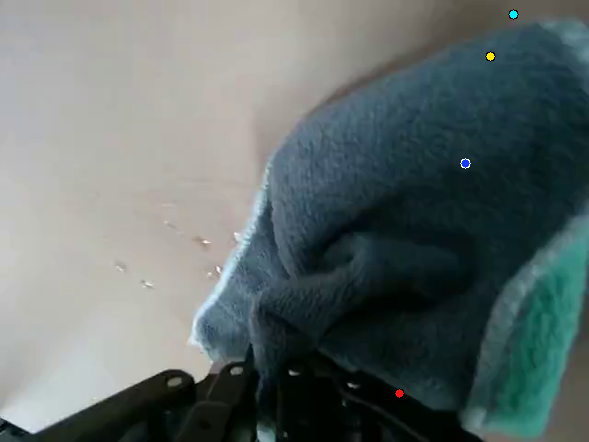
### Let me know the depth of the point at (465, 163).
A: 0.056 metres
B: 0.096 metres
B

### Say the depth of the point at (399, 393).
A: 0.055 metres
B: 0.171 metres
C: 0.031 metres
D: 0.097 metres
D

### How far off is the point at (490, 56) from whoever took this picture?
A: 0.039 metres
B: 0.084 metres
B

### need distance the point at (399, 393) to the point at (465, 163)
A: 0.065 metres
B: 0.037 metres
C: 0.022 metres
A

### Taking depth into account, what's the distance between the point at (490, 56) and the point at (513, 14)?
0.009 metres.

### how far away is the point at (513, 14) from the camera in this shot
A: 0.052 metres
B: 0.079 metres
B

